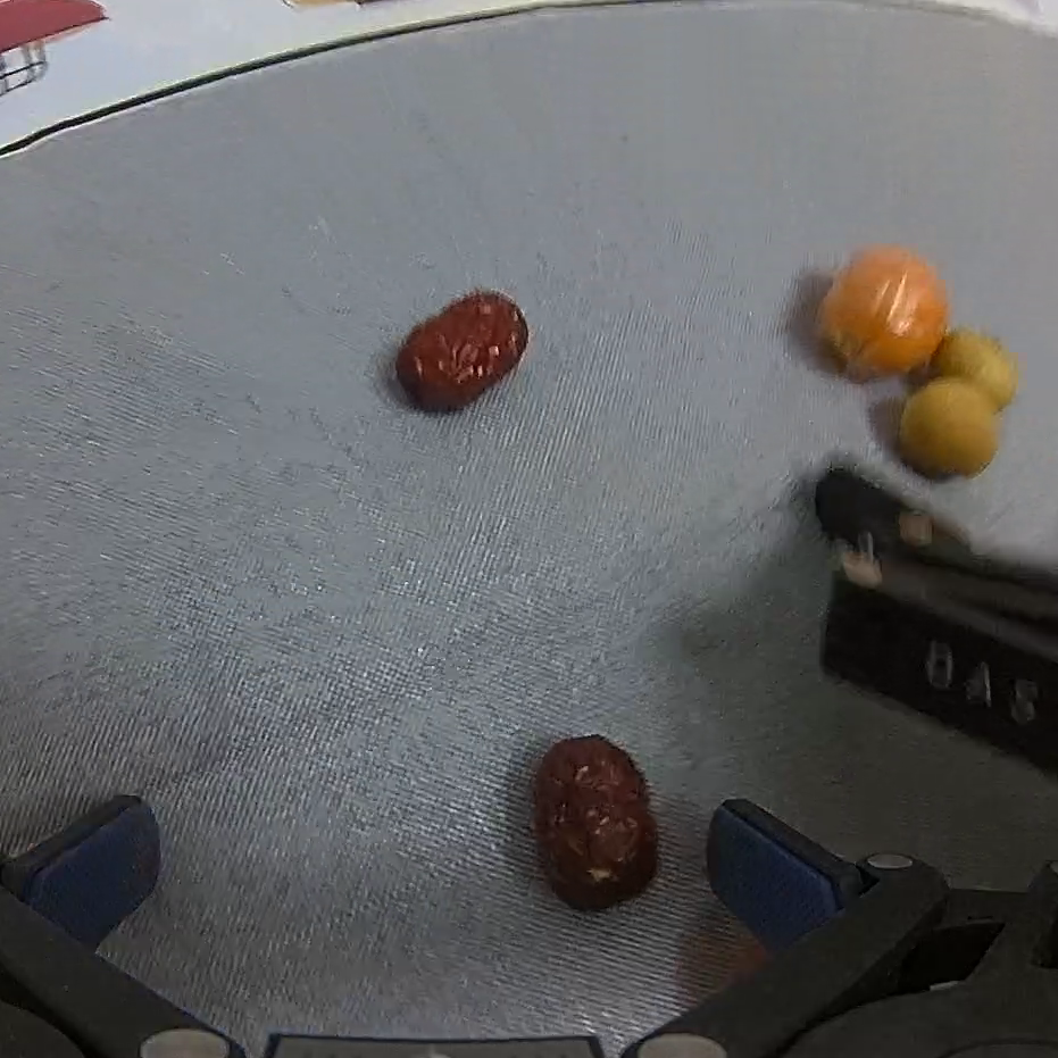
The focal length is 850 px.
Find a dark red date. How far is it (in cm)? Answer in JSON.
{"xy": [592, 822], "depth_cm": 14.1}
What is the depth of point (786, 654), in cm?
17.1
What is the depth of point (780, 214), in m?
0.226
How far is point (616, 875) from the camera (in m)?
0.140
